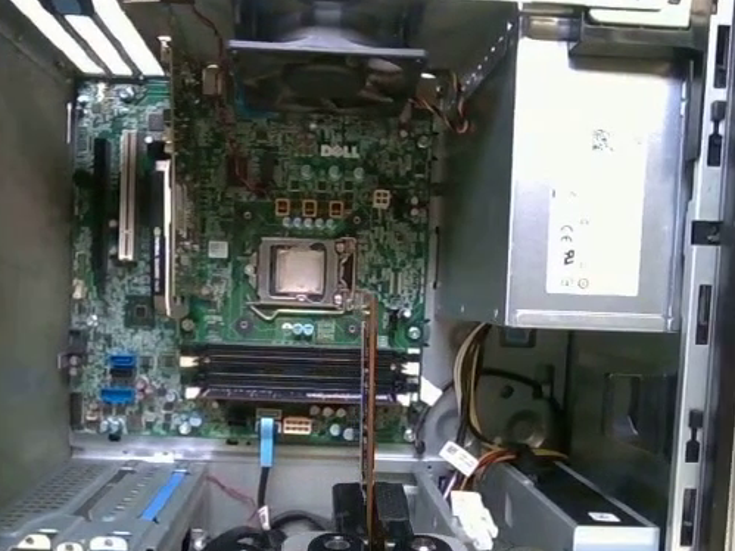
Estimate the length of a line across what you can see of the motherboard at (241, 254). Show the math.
True size: about 24.4 cm
Endpoints: (72, 246), (425, 264)
Size in the image = sqrt((425 - 72)^2 + (264 - 246)^2) = 353 px
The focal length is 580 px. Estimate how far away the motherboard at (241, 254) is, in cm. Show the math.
Distance from the camera = focal length * true size / size in the image = 580 * 24.4 / 353 = 40.1 cm
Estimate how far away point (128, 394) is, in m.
0.404
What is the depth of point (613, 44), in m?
0.252
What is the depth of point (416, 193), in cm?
40.3
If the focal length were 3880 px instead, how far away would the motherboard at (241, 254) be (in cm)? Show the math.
Distance from the camera = focal length * true size / size in the image = 3880 * 24.4 / 353 = 268.2 cm
